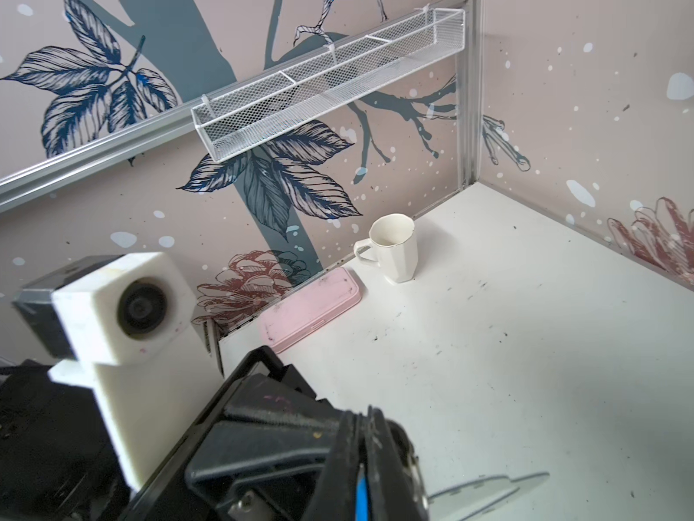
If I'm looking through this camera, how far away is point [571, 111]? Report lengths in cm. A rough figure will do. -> 50
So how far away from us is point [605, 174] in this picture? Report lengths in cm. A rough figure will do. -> 49
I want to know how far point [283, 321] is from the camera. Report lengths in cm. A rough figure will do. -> 57
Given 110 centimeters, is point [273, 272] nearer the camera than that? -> Yes
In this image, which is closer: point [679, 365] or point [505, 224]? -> point [679, 365]
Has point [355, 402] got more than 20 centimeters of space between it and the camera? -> Yes
